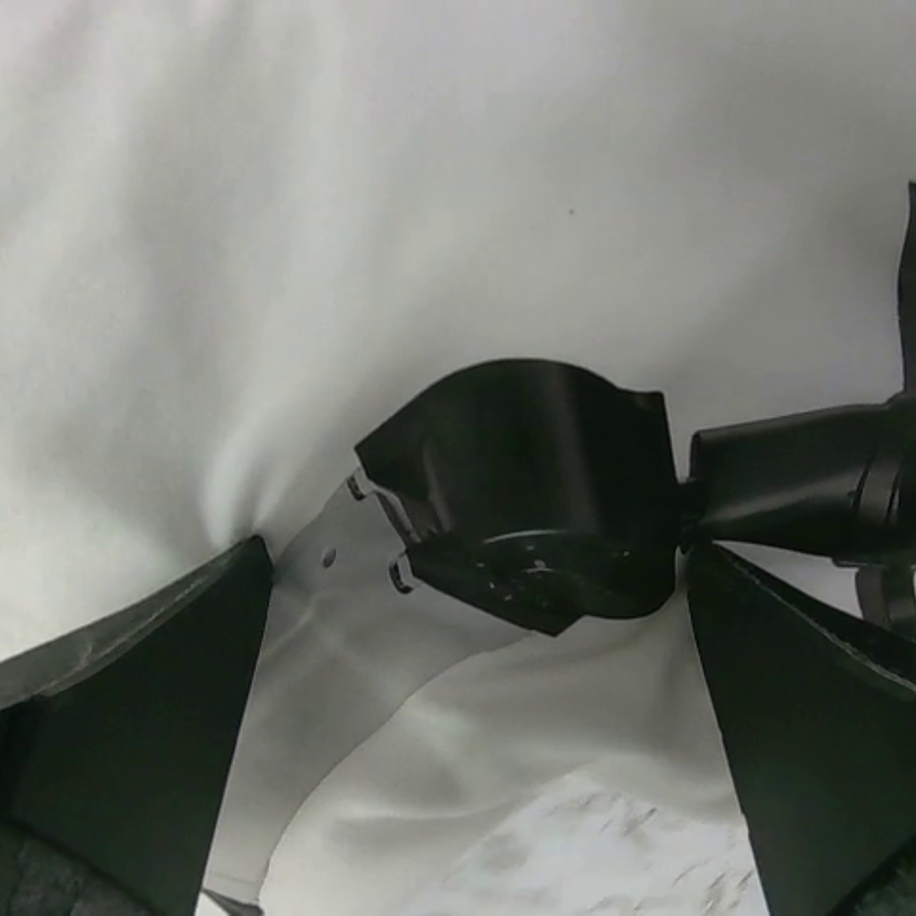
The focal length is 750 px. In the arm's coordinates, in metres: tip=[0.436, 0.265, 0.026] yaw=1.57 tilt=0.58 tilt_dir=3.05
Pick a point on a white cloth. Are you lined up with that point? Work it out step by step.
White cloth: pixel (189, 237)
Where the gripper would land: (475, 563)
Offset right in the image ≈ -0.051 m
Offset up in the image ≈ 0.063 m
Image right, in the arm's axes = (cos(yaw), sin(yaw)) = (cos(1.57), sin(1.57)) = (0.001, 1.000)
Image up, in the arm's axes = (-sin(yaw), cos(yaw)) = (-1.000, 0.001)
Move = offset right · image right + offset up · image up = -0.051 · (0.001, 1.000) + 0.063 · (-1.000, 0.001) = (-0.063, -0.051) m
New position = tip + move = (0.436, 0.265) + (-0.063, -0.051) = (0.373, 0.214) m
Length of the move = √((-0.063)² + (-0.051)²) = 0.081 m
Lined up (within 0.02 m)? 0.081 ≥ 0.02, so no
